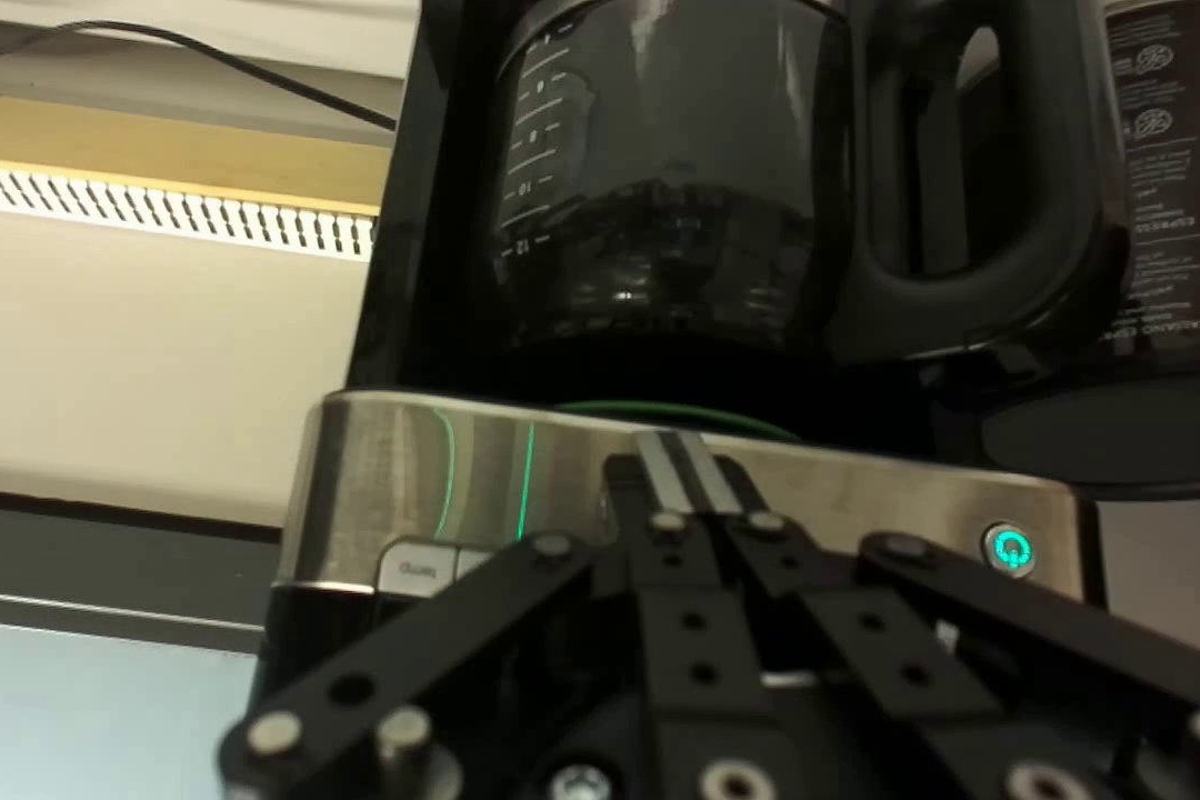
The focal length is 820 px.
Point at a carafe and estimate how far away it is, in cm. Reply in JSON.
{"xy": [670, 166], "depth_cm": 23.8}
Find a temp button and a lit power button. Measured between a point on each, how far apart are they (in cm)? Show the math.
Temp button: pixel (416, 569), depth ≈ 17.5 cm
Lit power button: pixel (1009, 550), depth ≈ 18.3 cm
Gap in the image plane ≈ 13.2 cm
Depth gap = 18.3 − 17.5 = 0.8 cm
Total distance = √(gap in the image plane² + depth gap²) = √(13.2² + 0.8²) = 13.2 cm
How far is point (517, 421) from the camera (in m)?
0.19
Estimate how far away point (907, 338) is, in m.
0.21
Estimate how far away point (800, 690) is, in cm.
9.7
